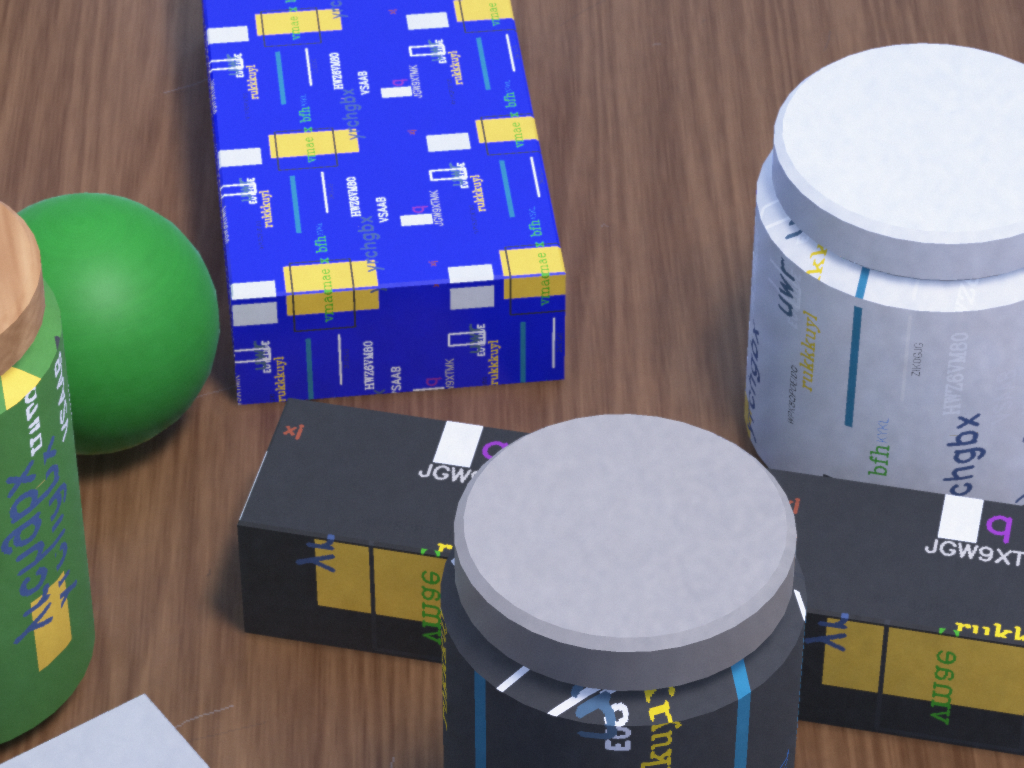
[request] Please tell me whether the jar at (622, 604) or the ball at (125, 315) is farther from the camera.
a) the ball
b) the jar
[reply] a) the ball
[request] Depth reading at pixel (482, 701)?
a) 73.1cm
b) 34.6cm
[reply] a) 73.1cm
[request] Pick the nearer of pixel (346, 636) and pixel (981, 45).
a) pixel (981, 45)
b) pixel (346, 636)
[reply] b) pixel (346, 636)
